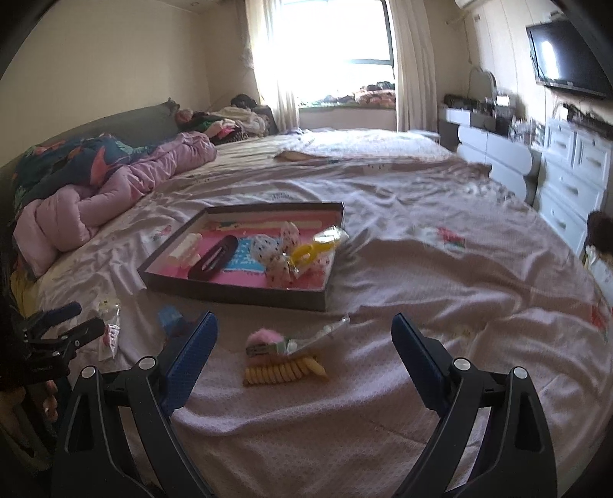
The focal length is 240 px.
What depth does the camera see the surface at (136, 328) at? I need it in cm. Round it. Spell it out. twenty-four centimetres
What depth does the camera see the surface at (248, 95) at? I need it in cm. Round it. Spell it out. two hundred forty-four centimetres
What depth does the camera see the surface at (198, 364) at? I need it in cm. Round it. Spell it out. eight centimetres
What depth does the camera see the surface at (459, 101) at? I need it in cm. Round it. Spell it out. one hundred eighty-two centimetres
What depth does the camera see the surface at (438, 209) at? I need it in cm. Round it. Spell it out. forty-one centimetres
What depth does the camera see the surface at (214, 116) at? I need it in cm. Round it. Spell it out. one hundred ninety-eight centimetres
